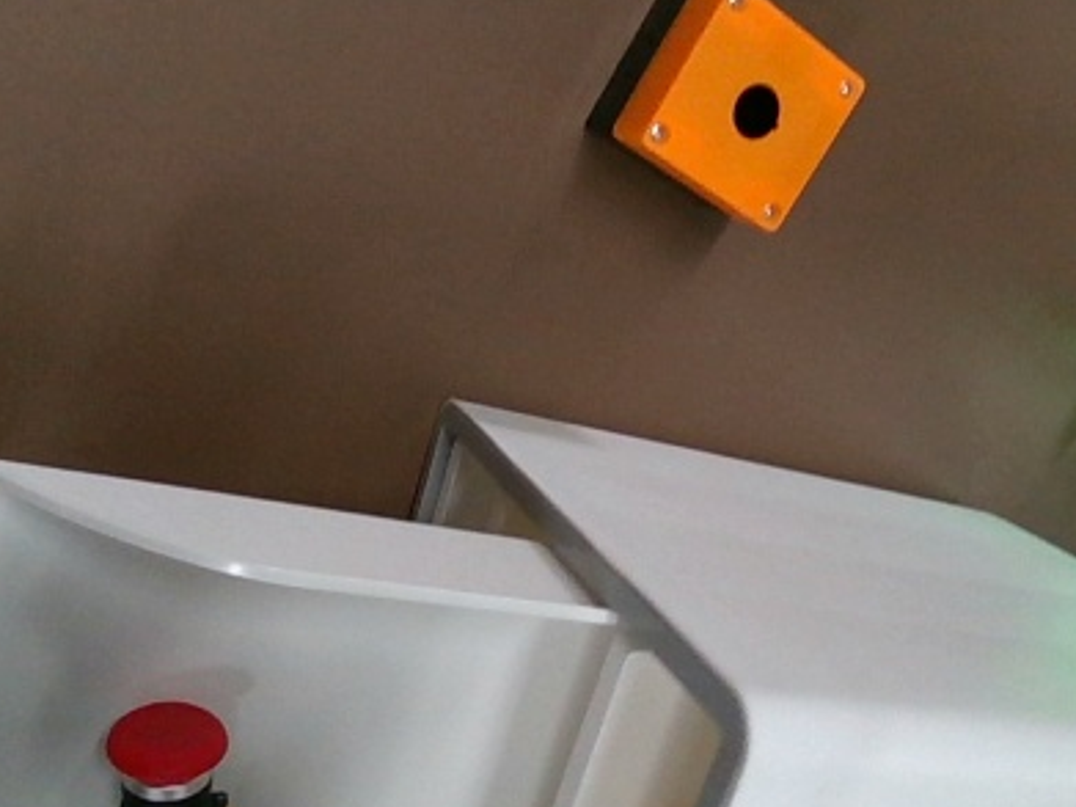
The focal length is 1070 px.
Q1. Real dimensions only: which is smaller, the red button or the orange box seen at (725, 92)?
A1. red button

Q2. in this photo, which way does the red button have to slide to end up at the orange box seen at (725, 92): right or left?
A2. right

Q3. Given the red button, is the orange box seen at (725, 92) down or up from it in the picture?
A3. up

